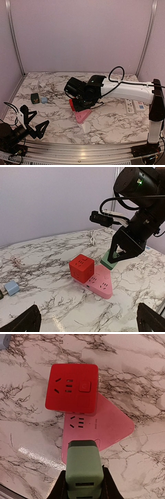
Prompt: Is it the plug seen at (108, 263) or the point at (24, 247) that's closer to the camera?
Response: The plug seen at (108, 263)

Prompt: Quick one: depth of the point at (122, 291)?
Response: About 36.7cm

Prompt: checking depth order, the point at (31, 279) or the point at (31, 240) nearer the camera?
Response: The point at (31, 279)

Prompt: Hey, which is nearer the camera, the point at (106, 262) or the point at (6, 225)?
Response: The point at (106, 262)

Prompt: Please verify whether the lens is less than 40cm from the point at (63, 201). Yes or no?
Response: No

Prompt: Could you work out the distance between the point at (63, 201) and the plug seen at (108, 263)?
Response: About 58.0cm

